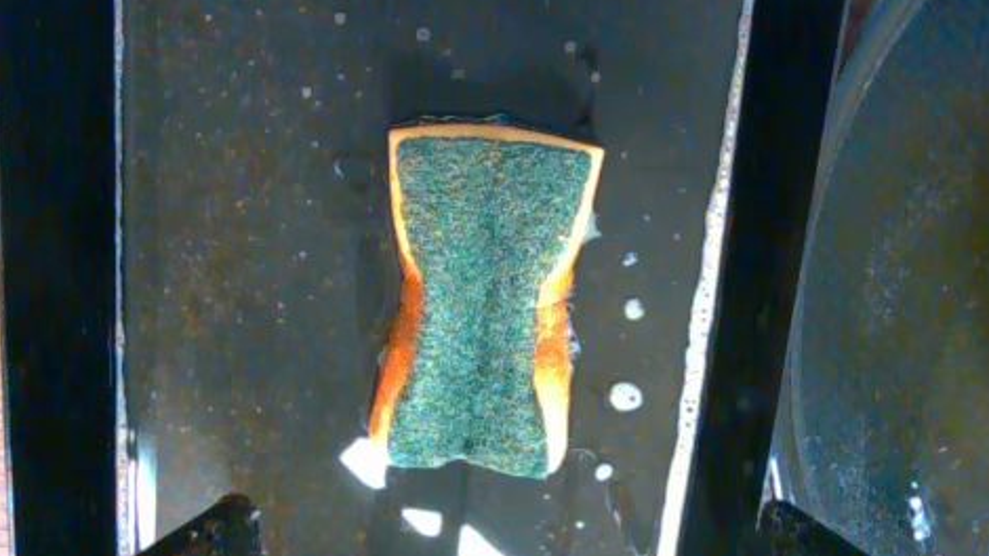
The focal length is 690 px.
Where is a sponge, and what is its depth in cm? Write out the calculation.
Pixel: (493, 184)
Endpoints: (469, 461), (498, 126)
Size in the image = √((498 − 469)² + (461 − 126)²) = 336 px
Real size ≈ 8.6 cm
Depth = focal length × real size / size in the image = 690 × 8.6 / 336 = 17.7 cm
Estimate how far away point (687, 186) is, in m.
0.20
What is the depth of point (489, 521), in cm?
21.3
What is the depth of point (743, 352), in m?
0.19
